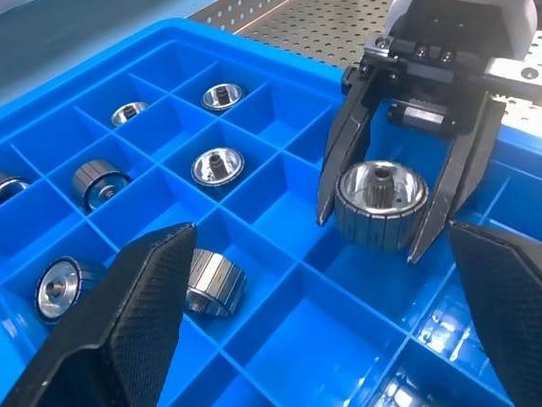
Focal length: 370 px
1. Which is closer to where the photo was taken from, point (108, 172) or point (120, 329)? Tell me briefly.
Point (120, 329).
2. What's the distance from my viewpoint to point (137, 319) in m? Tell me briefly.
0.067 m, roughly.
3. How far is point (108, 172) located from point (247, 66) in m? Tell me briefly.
Best guess: 0.127 m.
